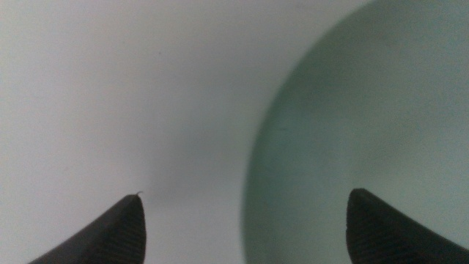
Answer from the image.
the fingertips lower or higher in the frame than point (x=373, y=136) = lower
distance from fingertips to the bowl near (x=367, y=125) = 7.4 cm
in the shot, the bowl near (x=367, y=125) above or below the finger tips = above
